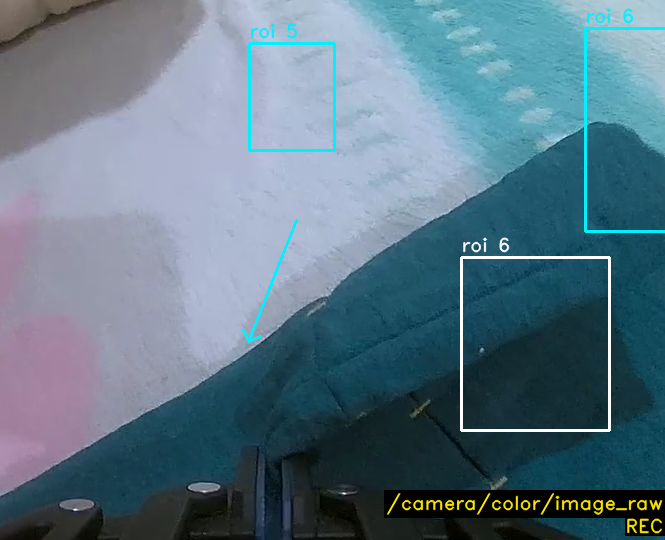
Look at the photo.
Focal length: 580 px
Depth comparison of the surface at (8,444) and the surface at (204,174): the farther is the surface at (204,174).
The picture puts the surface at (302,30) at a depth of 12 inches.
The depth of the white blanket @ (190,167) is 11 inches.
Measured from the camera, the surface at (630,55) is 10 inches away.
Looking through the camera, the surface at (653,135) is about 9 inches away.
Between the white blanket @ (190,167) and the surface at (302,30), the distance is 4 inches.
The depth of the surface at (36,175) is 11 inches.
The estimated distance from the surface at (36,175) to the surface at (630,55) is 13 inches.
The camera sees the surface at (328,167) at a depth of 10 inches.
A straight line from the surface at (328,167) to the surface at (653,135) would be 6 inches long.
